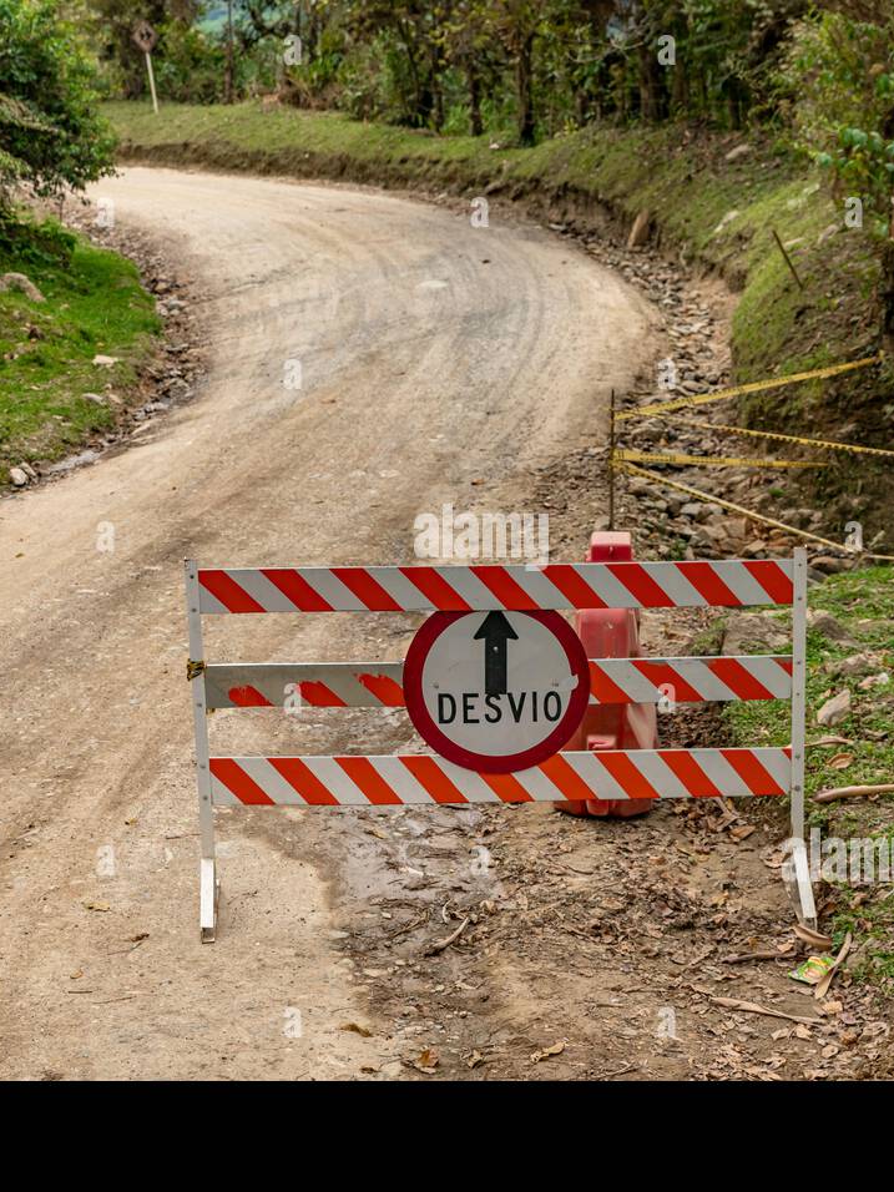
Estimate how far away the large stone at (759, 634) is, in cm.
839.8
